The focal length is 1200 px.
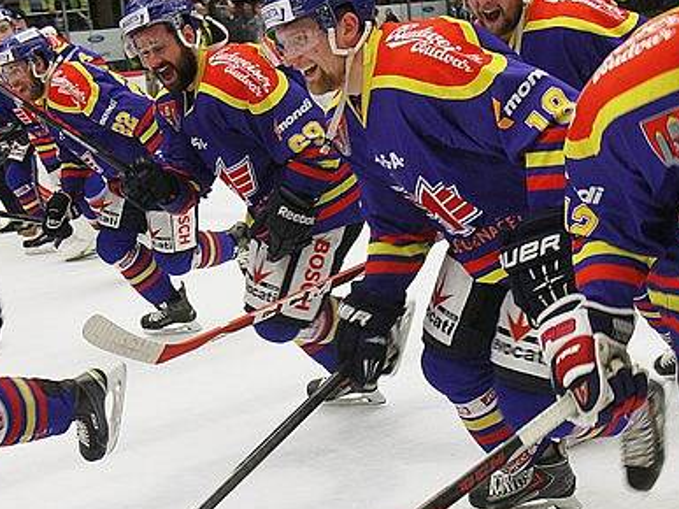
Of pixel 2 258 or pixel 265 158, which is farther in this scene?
pixel 2 258

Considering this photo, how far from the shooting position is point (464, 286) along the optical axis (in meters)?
2.55

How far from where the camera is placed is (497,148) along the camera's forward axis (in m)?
2.24

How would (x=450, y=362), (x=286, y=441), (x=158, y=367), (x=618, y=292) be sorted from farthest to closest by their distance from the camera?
1. (x=158, y=367)
2. (x=286, y=441)
3. (x=450, y=362)
4. (x=618, y=292)

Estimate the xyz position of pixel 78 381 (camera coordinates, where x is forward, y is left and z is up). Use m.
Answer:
(3.03, 0.66, -0.32)

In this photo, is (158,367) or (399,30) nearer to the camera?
(399,30)

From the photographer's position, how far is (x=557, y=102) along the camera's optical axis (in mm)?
2152

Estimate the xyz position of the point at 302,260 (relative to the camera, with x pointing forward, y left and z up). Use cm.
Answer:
(355, 11, -2)

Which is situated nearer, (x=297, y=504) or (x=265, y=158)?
(x=297, y=504)

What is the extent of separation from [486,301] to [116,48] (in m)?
8.19

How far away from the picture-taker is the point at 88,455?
10.1 ft

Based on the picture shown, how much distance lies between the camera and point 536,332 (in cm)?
237

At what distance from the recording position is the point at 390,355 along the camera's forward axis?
262 cm

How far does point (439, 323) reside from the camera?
8.41 ft

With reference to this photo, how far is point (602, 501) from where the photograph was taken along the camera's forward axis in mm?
2682

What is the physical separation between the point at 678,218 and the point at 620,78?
22cm

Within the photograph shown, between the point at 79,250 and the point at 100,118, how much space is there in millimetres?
2025

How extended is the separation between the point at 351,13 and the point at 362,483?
1.21 meters

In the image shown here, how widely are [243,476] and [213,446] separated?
0.89 meters

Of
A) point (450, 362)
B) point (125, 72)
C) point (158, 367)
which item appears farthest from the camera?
point (125, 72)

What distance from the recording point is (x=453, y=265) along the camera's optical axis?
2.60m

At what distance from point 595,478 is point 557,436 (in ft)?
1.80

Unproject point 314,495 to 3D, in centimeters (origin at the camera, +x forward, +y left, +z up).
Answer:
(298, 6, -60)
